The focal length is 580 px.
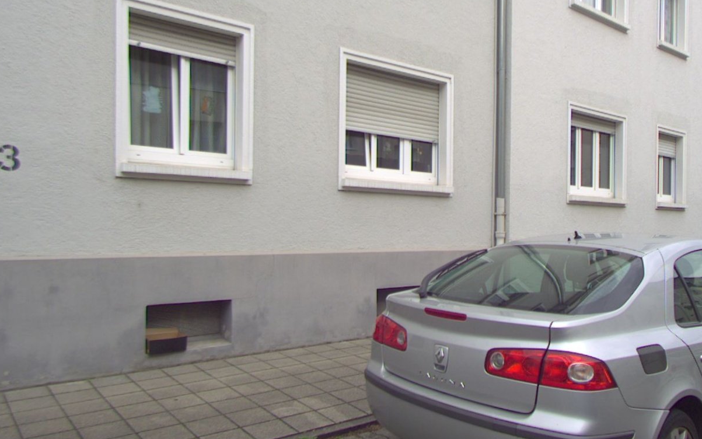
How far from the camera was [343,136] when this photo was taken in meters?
7.43

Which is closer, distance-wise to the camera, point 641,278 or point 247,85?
point 641,278

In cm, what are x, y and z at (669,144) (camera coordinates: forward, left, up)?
(1132, -657, 149)

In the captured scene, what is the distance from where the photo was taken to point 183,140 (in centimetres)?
606

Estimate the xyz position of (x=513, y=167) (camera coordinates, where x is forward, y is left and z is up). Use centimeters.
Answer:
(830, -238, 74)

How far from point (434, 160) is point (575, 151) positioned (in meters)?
3.08

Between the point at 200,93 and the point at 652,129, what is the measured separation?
336 inches

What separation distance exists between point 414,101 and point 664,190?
689 cm

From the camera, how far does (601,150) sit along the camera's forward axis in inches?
407

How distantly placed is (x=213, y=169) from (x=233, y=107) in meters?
0.79

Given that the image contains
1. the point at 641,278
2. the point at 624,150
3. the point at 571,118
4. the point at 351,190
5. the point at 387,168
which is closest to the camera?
the point at 641,278

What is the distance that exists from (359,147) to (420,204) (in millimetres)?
1056

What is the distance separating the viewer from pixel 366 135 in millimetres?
7316

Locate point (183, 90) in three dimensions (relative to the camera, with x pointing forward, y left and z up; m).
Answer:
(6.08, 1.67, 1.25)

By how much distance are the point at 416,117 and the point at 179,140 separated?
3.14 m

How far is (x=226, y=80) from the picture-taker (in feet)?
20.7

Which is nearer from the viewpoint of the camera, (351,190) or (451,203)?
(351,190)

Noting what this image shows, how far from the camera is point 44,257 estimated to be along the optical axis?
515cm

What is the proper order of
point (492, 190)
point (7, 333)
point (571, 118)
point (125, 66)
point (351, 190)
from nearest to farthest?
point (7, 333), point (125, 66), point (351, 190), point (492, 190), point (571, 118)

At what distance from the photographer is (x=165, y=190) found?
5.76 meters

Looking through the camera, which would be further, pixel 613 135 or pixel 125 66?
pixel 613 135

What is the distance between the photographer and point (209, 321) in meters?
6.15

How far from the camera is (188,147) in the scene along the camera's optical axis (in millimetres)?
6252
